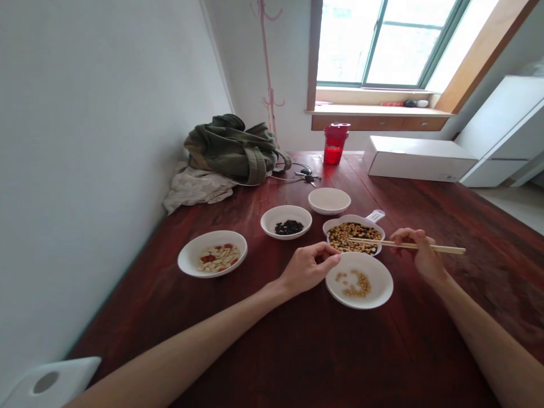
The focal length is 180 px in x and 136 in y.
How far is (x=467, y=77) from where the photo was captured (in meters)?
1.285

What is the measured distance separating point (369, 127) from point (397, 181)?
5.204 feet

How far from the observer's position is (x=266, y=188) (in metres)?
0.627

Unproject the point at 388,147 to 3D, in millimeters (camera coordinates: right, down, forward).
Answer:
(420, -275, 575)

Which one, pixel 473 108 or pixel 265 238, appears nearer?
pixel 265 238

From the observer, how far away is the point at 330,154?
0.696 meters

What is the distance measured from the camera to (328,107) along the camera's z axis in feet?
5.329

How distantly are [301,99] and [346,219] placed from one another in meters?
1.624

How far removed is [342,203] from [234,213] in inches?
11.91

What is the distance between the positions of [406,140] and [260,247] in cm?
74.9

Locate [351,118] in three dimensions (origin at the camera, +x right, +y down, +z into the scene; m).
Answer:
(0.778, -1.131, 1.629)

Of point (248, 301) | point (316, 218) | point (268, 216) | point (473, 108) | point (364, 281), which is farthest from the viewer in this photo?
point (473, 108)

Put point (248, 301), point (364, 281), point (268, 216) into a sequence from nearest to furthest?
point (248, 301) < point (364, 281) < point (268, 216)

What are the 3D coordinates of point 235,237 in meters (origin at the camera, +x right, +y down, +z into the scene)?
(-0.077, 0.102, 0.437)

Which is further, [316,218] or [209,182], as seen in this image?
[209,182]

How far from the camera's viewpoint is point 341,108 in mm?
1616

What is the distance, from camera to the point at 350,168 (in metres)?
0.701

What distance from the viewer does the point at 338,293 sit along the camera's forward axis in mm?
320

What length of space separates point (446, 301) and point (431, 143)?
2.361 ft

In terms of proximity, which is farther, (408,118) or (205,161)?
(408,118)

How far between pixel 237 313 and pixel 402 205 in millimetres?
537

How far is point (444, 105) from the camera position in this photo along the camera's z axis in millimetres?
1544

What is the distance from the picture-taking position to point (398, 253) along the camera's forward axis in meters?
0.330
